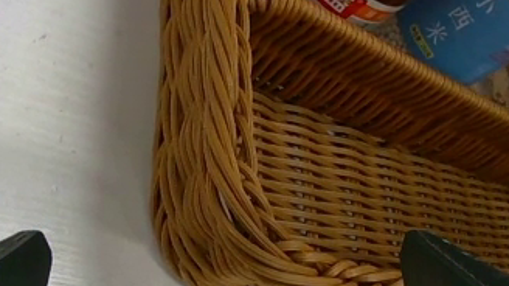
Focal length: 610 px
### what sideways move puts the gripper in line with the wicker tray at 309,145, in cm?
right 4

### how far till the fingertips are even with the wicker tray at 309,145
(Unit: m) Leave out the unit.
0.11

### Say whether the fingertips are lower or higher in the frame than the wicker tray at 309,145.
lower

